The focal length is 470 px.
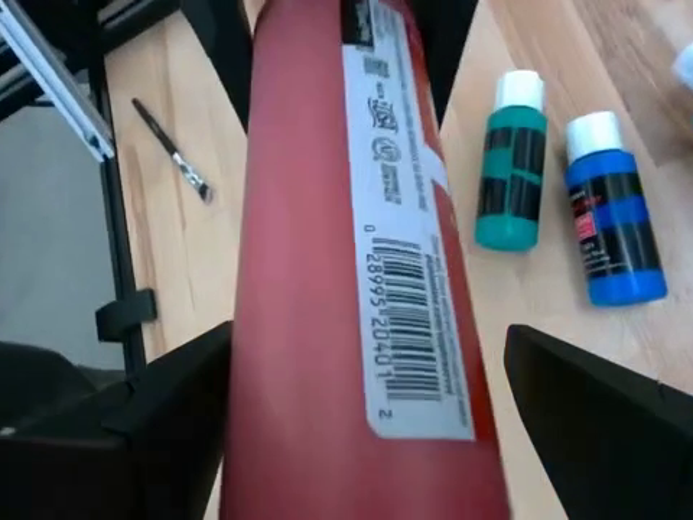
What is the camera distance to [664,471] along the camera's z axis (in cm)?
6.4

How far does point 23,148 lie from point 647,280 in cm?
202.1

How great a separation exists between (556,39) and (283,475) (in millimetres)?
313

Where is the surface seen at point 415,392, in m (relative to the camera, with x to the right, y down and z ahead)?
(0.010, 0.020, 0.070)

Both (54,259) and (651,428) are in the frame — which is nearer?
(651,428)

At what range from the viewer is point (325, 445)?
0.066 metres

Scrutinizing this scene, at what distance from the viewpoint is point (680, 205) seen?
253 mm

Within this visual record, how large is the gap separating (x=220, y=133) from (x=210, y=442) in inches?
12.86

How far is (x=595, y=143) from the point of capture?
245mm

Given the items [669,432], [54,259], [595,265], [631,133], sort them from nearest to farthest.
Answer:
1. [669,432]
2. [595,265]
3. [631,133]
4. [54,259]

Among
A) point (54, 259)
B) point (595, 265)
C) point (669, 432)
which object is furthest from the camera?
point (54, 259)

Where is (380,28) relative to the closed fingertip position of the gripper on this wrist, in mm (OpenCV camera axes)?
(1, -74, 2)

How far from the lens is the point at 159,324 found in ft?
1.176

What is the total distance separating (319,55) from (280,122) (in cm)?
1.9

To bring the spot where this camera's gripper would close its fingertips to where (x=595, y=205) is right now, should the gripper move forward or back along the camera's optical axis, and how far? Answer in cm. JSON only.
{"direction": "forward", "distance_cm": 13.0}

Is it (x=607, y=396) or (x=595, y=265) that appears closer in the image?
(x=607, y=396)

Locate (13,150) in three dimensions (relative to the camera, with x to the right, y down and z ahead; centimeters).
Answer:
(-124.5, -40.7, 170.5)

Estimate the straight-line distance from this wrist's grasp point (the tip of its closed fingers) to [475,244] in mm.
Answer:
193

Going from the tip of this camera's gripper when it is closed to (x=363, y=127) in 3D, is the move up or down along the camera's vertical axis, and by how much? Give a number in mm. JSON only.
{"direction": "up", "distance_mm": 45}

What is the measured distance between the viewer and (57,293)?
1.480 meters

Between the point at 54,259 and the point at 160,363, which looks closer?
the point at 160,363

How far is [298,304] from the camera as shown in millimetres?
77

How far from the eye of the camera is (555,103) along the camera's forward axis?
0.937ft

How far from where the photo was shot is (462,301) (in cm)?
8.5

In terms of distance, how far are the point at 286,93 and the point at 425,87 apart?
35 mm

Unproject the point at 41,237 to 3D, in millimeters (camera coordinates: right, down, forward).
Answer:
(-1042, -76, 1559)
